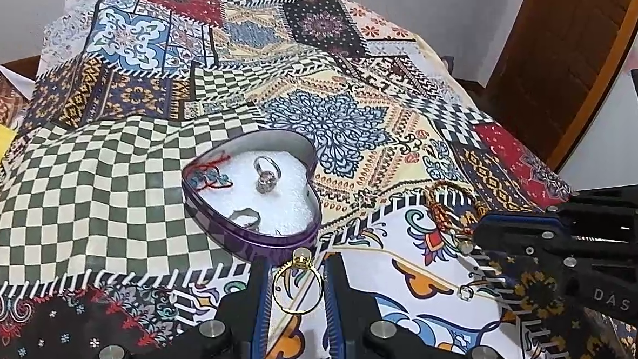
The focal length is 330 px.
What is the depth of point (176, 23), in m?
0.495
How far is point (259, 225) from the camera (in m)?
0.211
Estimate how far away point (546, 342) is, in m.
0.142
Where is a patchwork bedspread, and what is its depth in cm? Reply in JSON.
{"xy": [126, 180], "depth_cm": 24.0}
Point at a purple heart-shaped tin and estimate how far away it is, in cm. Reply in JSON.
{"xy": [257, 235], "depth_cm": 19.8}
